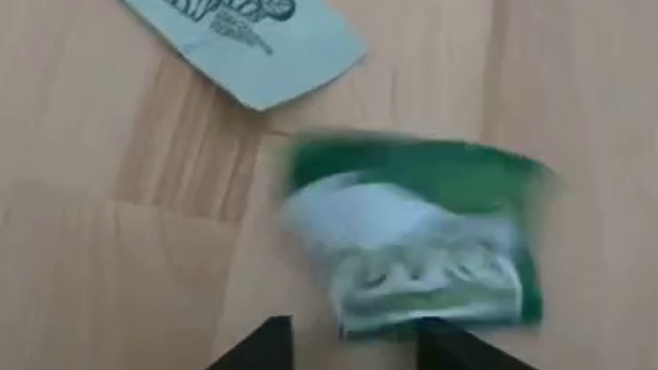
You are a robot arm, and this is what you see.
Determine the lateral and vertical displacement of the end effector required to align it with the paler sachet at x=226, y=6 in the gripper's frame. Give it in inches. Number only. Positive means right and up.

-1.0, 2.3

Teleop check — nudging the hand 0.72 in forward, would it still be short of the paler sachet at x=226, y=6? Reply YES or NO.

YES.

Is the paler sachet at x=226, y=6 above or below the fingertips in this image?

Above.

